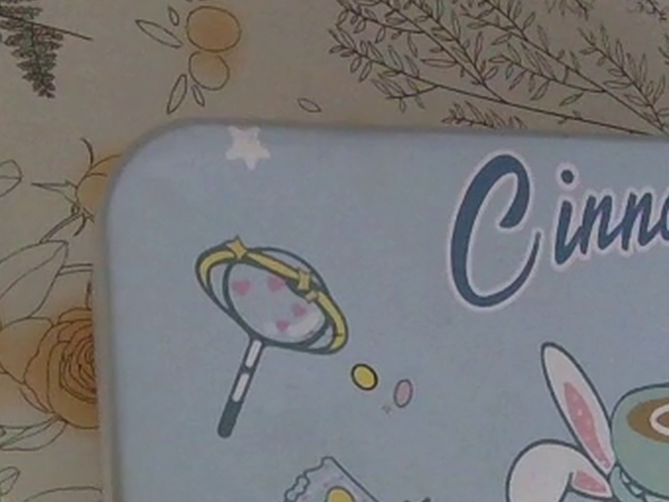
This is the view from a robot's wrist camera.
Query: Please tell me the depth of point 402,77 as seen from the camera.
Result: Somewhere near 201 millimetres.
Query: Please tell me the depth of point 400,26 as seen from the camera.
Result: Somewhere near 203 millimetres.
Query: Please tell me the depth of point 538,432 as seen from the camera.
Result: Somewhere near 138 millimetres.
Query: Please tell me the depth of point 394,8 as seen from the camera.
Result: Somewhere near 203 millimetres.
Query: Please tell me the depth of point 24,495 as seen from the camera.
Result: Somewhere near 155 millimetres.
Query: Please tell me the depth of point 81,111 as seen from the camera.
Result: Somewhere near 172 millimetres.
